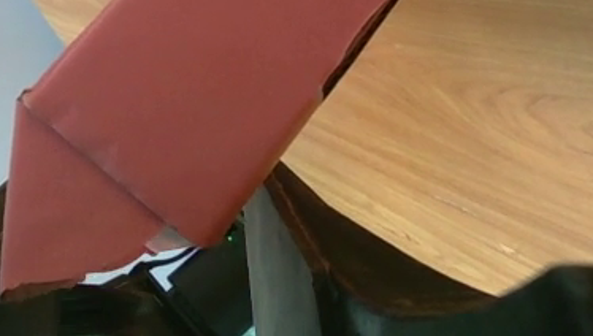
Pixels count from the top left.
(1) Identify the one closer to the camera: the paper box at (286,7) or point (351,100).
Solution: The paper box at (286,7) is closer.
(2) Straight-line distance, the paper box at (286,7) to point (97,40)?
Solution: Close to 0.026 m.
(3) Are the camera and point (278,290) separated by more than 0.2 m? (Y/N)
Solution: N.
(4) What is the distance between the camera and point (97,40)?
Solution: That's 0.086 m.
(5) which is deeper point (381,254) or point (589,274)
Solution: Point (381,254), I'd say.
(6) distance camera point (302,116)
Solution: 0.094 m.
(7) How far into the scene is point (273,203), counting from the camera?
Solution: 0.111 m from the camera.
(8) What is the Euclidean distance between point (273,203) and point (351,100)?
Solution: Roughly 0.113 m.
